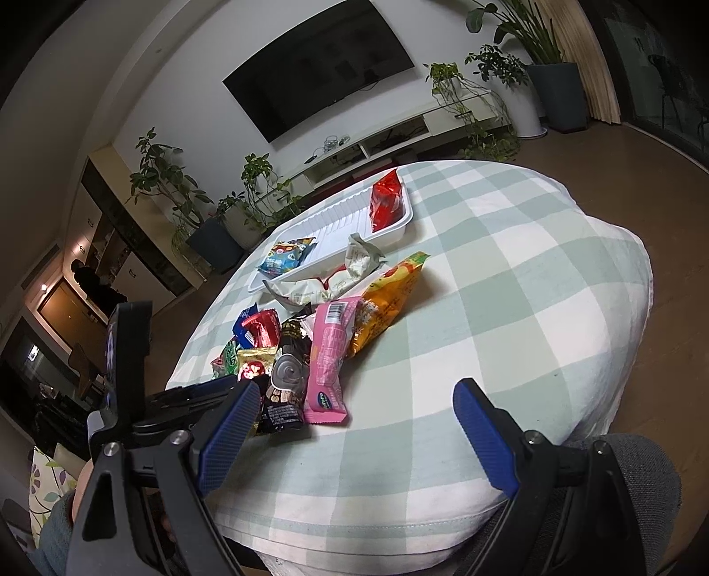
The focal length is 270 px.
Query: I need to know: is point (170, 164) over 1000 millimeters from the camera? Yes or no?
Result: yes
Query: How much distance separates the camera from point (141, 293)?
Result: About 294.3 centimeters.
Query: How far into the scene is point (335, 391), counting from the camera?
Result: The depth is 21.2 centimeters.
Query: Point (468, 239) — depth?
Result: Looks like 27.5 centimeters.
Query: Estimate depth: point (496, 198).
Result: Close to 30.3 centimeters.
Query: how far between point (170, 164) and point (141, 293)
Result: approx 197.0 centimeters
